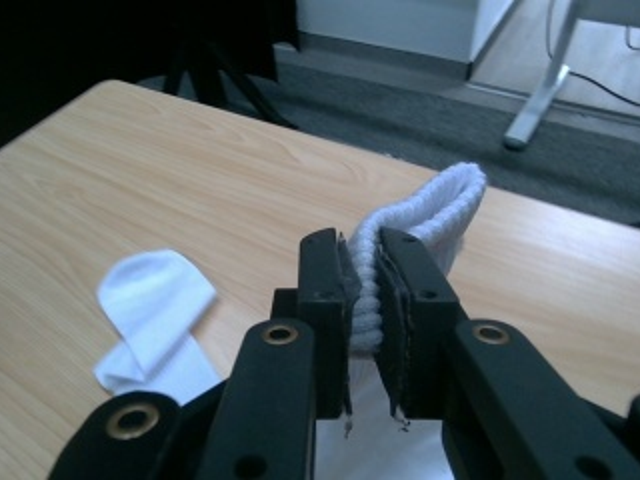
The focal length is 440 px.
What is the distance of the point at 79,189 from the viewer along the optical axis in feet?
1.632

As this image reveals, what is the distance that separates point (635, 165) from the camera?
1283mm

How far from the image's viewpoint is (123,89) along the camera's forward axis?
2.067 feet

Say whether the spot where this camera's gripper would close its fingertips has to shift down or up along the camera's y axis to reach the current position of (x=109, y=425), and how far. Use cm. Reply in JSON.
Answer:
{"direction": "down", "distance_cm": 1.7}

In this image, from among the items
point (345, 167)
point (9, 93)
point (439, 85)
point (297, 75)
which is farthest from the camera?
point (297, 75)

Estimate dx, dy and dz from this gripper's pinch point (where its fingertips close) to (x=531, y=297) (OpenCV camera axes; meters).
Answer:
(0.165, 0.040, 0.244)

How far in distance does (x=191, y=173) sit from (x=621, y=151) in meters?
1.368

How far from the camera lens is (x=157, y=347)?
0.334m

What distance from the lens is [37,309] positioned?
0.395 m

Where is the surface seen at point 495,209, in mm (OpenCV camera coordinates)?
(169, -30, 419)

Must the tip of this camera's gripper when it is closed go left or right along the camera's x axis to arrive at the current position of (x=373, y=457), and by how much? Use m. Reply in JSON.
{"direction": "right", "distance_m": 0.026}

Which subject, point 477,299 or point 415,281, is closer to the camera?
point 415,281

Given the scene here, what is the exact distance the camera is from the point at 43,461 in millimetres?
310

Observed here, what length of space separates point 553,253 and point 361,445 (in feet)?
0.774

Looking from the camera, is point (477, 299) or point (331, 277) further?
point (477, 299)

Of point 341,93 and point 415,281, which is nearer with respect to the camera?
point 415,281

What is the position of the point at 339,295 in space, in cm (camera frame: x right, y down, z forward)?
(0.3, 1.0, 7.7)

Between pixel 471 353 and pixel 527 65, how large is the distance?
190.4cm

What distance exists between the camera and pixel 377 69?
1750 millimetres

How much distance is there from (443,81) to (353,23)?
41.9 centimetres

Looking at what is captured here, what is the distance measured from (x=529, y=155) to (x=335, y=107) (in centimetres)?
69.2

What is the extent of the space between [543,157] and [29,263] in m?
1.365

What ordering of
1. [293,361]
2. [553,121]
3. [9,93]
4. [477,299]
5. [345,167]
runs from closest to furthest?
[293,361]
[477,299]
[345,167]
[9,93]
[553,121]

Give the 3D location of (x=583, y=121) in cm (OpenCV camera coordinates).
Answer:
(86.8, -39.3, 142.6)

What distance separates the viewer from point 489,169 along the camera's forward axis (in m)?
1.330

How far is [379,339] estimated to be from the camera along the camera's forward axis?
8.7 centimetres

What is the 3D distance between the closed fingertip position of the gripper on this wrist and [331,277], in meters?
0.030
